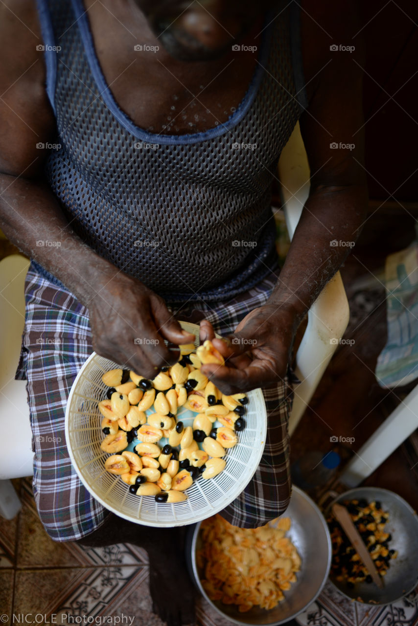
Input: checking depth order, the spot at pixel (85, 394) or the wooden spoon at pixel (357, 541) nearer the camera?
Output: The spot at pixel (85, 394).
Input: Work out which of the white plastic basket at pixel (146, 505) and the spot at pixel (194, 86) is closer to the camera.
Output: The spot at pixel (194, 86).
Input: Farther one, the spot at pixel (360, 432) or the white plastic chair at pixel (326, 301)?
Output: The spot at pixel (360, 432).
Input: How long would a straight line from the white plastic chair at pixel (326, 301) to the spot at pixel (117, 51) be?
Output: 453 millimetres.
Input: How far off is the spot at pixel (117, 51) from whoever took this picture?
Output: 677 millimetres.
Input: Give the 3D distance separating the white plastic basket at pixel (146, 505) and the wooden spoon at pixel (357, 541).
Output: 519 millimetres.
